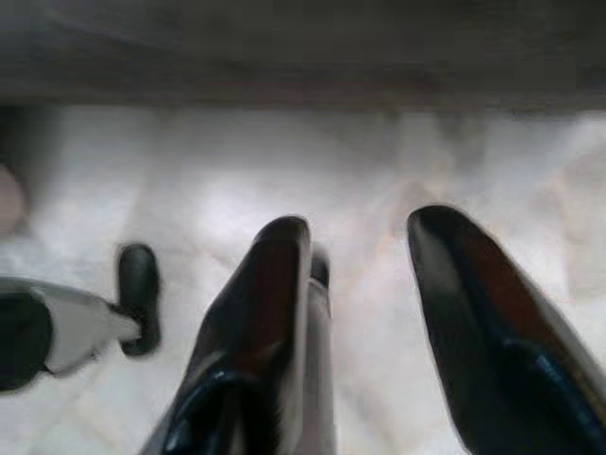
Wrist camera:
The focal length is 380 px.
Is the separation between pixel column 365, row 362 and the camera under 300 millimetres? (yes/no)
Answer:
no
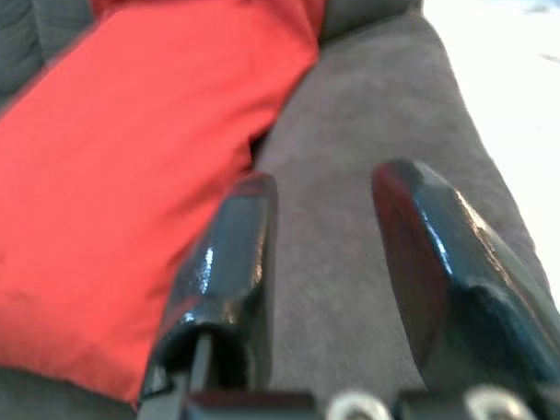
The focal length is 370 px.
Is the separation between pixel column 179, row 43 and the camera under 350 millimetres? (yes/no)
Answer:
no
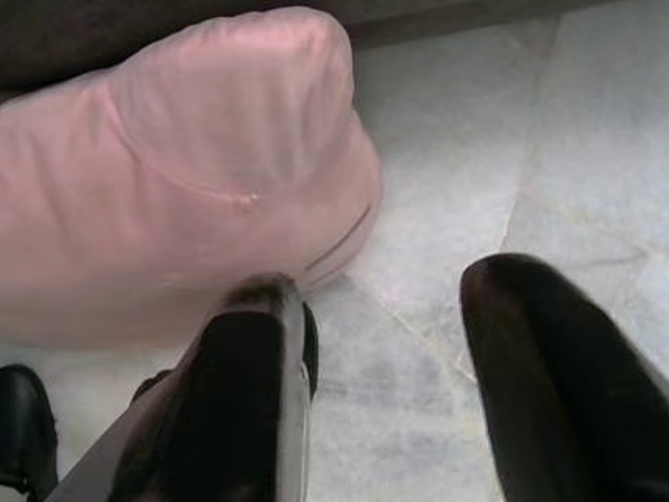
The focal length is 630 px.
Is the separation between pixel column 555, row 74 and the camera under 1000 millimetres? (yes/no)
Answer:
yes
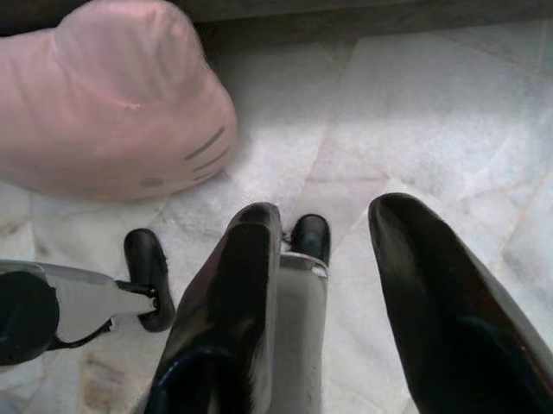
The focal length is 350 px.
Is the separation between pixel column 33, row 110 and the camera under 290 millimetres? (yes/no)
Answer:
no
